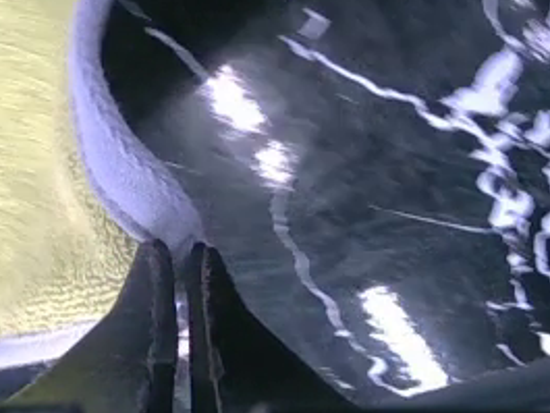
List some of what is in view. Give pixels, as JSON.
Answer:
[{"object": "hem", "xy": [123, 173]}]

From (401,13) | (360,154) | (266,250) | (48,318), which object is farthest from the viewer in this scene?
(48,318)

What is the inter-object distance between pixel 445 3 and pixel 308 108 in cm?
4.0

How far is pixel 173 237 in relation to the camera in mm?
148

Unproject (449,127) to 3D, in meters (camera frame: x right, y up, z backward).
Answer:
(0.041, 0.019, -0.198)

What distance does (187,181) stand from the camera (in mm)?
215

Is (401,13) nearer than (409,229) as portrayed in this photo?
Yes

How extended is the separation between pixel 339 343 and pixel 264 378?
16.1cm

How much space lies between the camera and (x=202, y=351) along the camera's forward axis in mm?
97

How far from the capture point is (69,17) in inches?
7.30

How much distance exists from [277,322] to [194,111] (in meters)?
0.074

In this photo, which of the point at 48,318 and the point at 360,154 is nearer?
the point at 360,154

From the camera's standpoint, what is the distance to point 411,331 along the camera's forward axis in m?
0.240

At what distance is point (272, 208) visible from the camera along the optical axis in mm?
218

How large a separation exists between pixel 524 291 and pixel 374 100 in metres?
0.071

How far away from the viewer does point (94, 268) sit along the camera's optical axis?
0.767ft

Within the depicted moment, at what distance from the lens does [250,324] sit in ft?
0.344

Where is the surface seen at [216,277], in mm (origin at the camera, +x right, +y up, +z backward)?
(-9, -11, -125)
